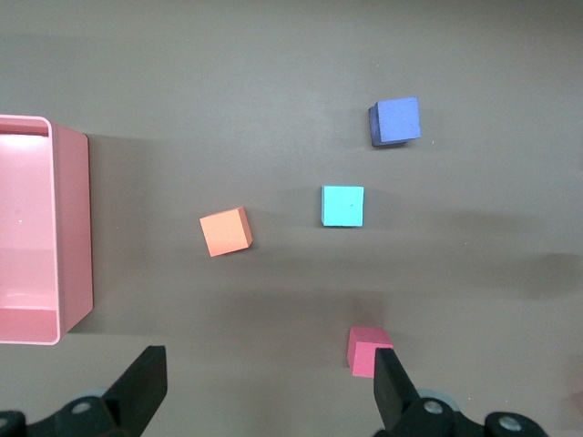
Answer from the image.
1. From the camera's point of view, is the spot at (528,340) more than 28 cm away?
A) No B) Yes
B)
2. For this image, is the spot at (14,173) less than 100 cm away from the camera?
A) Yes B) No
A)
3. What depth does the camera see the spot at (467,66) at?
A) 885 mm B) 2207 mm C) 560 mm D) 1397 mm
C)
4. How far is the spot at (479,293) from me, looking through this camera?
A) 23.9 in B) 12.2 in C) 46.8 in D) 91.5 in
A)
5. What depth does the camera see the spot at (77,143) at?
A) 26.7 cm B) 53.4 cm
B)
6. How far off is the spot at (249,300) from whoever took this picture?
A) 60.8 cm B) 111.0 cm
A)
